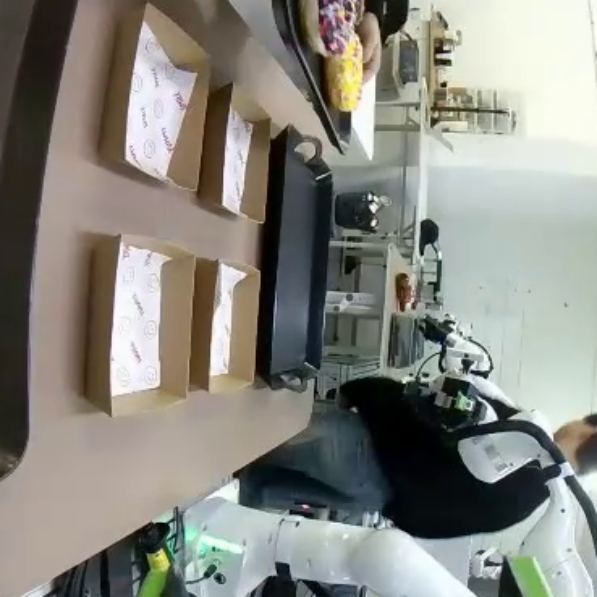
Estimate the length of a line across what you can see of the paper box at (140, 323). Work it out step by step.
Physical size: about 15.5 cm
Endpoints: (136, 411), (145, 238)
Size in pixels = sqrt((145 - 136)^2 + (411 - 238)^2) = 173 px
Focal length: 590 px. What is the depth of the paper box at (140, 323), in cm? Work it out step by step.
Depth = focal length * physical size / size in pixels = 590 * 15.5 / 173 = 52.9 cm
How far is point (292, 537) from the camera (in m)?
1.011
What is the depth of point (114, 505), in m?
0.492
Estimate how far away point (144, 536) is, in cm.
81.5
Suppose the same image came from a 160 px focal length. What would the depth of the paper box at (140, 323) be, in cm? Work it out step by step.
Depth = focal length * physical size / size in pixels = 160 * 15.5 / 173 = 14.3 cm
